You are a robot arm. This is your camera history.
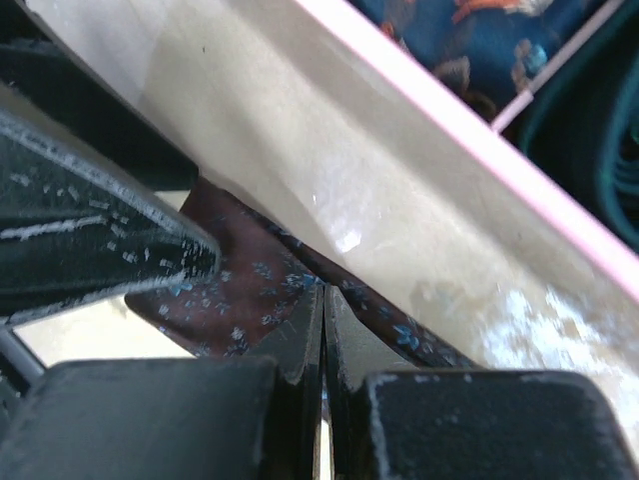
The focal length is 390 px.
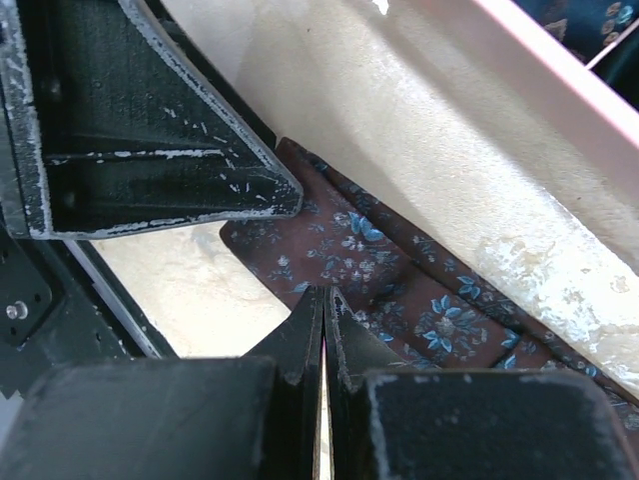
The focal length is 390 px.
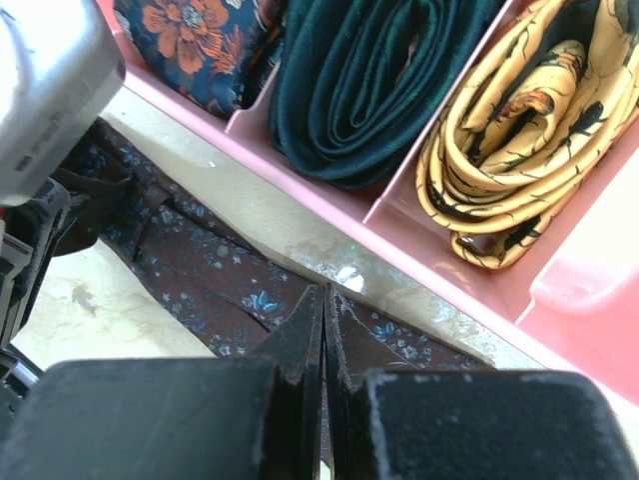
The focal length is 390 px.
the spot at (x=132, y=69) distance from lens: 147 millimetres
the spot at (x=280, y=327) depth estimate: 103 millimetres
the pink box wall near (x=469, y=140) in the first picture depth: 66 millimetres
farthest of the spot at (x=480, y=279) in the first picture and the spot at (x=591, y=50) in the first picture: the spot at (x=480, y=279) in the first picture
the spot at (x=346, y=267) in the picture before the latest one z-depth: 172 millimetres
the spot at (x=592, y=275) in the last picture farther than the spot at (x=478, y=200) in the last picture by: 39 millimetres
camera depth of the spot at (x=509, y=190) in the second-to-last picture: 173 millimetres
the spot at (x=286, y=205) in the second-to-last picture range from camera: 148 millimetres
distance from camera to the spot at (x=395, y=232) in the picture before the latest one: 188 millimetres
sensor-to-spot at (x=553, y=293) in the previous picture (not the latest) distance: 173 millimetres
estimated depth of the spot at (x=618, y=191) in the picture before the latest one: 159 millimetres
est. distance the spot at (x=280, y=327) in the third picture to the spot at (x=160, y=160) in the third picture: 176 millimetres
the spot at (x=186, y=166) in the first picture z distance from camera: 166 millimetres
